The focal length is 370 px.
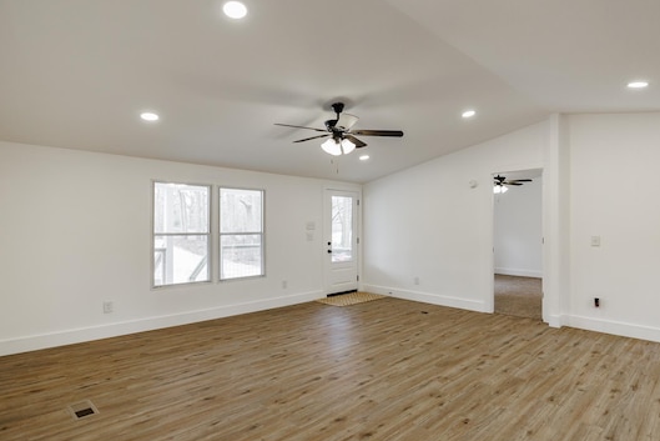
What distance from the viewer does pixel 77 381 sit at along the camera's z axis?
3.53 m

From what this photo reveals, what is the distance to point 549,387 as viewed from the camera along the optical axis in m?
3.15

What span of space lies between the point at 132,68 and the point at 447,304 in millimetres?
5537

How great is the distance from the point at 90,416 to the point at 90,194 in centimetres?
286

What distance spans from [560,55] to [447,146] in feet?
9.54

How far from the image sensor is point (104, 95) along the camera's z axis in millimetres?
3466

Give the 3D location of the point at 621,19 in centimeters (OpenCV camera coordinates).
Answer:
(198, -136, 242)

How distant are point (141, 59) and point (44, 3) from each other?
0.69 meters

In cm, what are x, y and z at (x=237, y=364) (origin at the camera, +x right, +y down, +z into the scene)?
(-94, 147, 388)

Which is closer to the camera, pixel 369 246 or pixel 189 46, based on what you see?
pixel 189 46

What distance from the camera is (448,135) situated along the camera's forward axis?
5467 mm

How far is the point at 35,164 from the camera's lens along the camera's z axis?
4.46 m

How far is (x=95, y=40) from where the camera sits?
2.70 m

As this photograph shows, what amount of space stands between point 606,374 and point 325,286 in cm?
468

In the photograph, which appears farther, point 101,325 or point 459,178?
point 459,178

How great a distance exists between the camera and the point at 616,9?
7.59 feet

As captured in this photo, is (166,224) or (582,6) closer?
(582,6)

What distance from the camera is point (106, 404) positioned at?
3.08 metres

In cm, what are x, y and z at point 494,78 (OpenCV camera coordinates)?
(171, -147, 377)

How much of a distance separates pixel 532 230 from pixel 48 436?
32.9ft

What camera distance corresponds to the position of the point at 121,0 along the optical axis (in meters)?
2.34

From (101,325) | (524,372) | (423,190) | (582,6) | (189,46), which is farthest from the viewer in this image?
(423,190)

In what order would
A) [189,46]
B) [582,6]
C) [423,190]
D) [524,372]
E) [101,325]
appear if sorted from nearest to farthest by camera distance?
1. [582,6]
2. [189,46]
3. [524,372]
4. [101,325]
5. [423,190]
